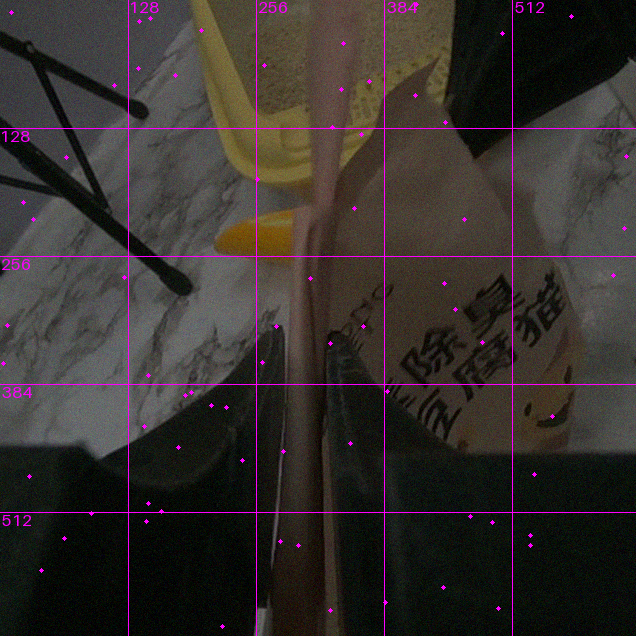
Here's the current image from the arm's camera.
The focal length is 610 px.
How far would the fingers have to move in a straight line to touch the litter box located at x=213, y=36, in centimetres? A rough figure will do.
About 39 centimetres.
